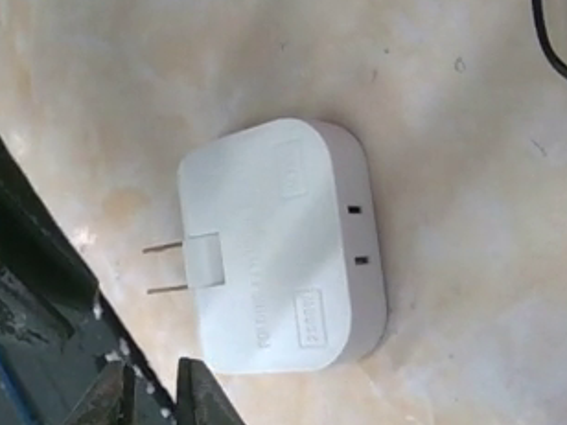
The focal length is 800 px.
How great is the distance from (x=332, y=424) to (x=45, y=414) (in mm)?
130

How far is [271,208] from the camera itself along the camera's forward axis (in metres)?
0.21

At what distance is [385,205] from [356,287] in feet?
0.08

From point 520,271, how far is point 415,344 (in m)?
0.03

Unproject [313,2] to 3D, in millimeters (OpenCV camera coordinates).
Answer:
(7, -56, 221)

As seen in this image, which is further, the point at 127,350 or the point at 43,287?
the point at 127,350

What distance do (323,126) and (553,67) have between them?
54mm

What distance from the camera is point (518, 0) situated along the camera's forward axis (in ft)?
0.61

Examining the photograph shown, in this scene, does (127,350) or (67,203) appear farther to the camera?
(67,203)

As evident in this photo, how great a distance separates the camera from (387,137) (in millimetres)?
207

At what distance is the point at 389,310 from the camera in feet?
0.67

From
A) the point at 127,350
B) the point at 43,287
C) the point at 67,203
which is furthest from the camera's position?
the point at 67,203

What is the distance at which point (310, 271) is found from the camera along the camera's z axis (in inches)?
7.90

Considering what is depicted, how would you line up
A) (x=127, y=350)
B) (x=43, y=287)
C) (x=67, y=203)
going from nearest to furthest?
1. (x=43, y=287)
2. (x=127, y=350)
3. (x=67, y=203)

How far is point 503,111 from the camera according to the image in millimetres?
189

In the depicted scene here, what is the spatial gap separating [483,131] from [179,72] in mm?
101

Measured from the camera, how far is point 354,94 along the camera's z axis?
21.2cm

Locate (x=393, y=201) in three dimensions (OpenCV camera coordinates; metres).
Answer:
(0.026, -0.002, 0.205)

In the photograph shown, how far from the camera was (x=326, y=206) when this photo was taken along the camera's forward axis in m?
0.20

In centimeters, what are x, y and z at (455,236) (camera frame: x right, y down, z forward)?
(4.0, 0.6, 19.5)

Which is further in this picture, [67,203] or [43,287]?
[67,203]

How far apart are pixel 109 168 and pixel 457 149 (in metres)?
0.13

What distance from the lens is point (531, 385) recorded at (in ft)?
0.60
